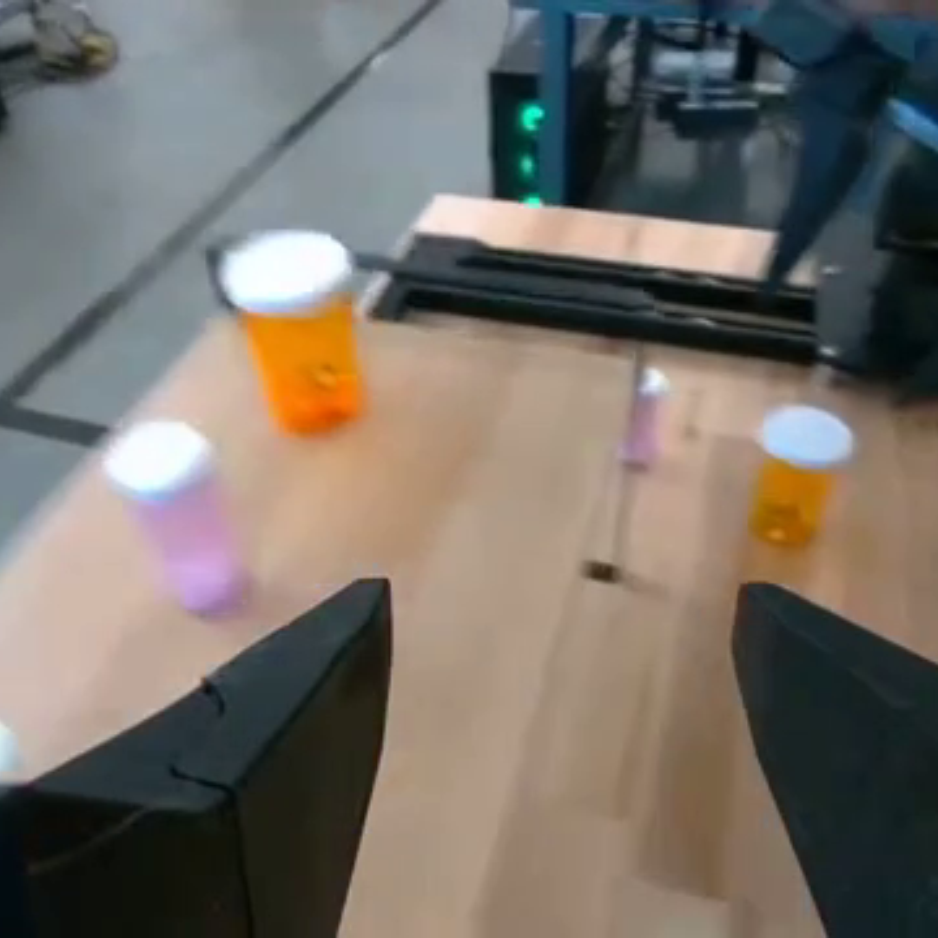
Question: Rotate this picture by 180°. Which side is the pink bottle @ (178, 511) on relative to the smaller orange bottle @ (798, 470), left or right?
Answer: right

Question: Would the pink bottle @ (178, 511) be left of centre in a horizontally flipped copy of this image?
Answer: no

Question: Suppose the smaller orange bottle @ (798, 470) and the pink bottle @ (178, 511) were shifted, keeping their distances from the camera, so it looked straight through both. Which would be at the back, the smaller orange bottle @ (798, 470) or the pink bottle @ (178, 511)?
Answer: the smaller orange bottle

